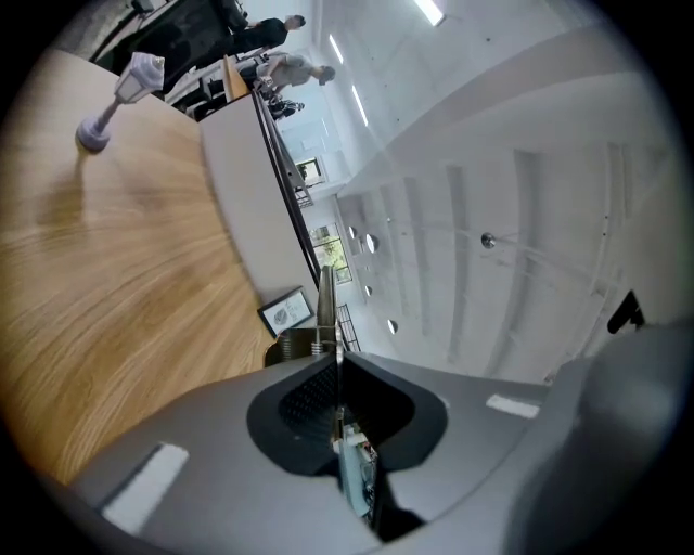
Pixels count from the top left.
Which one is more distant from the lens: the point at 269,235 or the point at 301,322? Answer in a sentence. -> Depth comparison of the point at 269,235 and the point at 301,322: the farther is the point at 301,322.
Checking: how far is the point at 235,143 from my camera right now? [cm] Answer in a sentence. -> The point at 235,143 has a depth from the camera of 45.8 cm.
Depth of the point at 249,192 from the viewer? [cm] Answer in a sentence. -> By my estimate, the point at 249,192 is 53.2 cm from the camera.
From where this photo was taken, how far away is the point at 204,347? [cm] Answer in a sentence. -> The z-distance from the camera to the point at 204,347 is 27.5 cm.
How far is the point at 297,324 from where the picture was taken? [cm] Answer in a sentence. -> The camera sees the point at 297,324 at a depth of 67.9 cm.
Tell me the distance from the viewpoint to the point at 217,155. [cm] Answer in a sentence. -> The camera sees the point at 217,155 at a depth of 43.0 cm.
